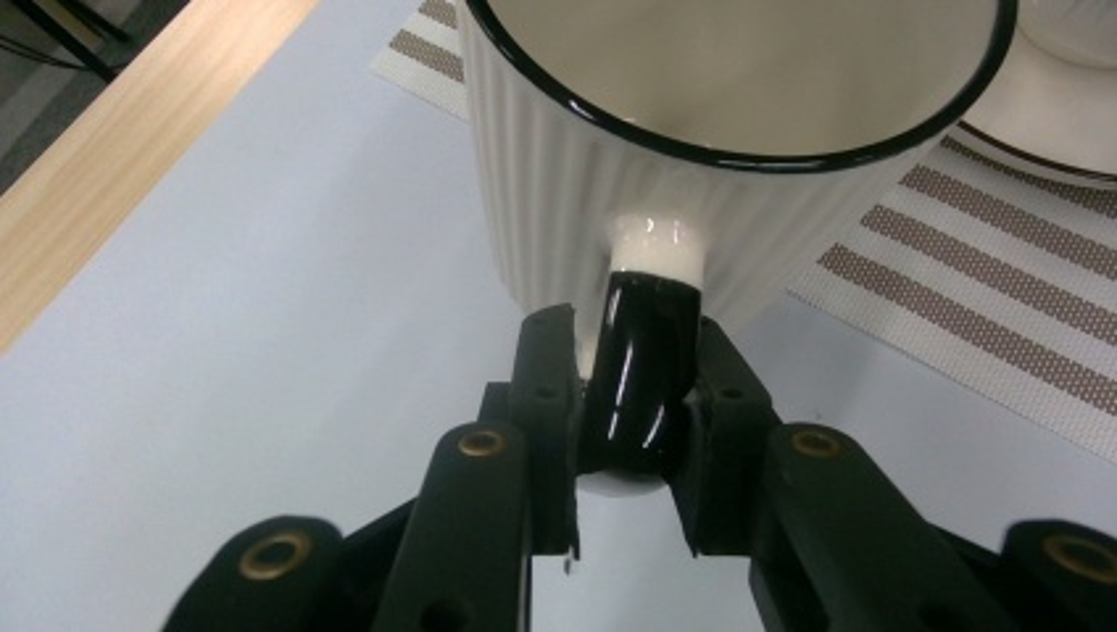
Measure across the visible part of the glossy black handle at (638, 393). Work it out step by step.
Physical size ~ 2.5 cm
Edges: (622, 473), (663, 277)
Size in pixels = sqrt((663 - 622)**2 + (473 - 277)**2) = 200 px
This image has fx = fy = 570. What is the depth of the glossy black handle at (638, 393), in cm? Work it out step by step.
Depth = focal length * physical size / size in pixels = 570 * 2.5 / 200 = 7.1 cm
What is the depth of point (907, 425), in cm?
19.1
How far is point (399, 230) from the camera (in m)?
0.236
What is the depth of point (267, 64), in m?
0.272
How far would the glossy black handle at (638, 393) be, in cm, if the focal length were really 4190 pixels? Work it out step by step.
Depth = focal length * physical size / size in pixels = 4190 * 2.5 / 200 = 52.4 cm
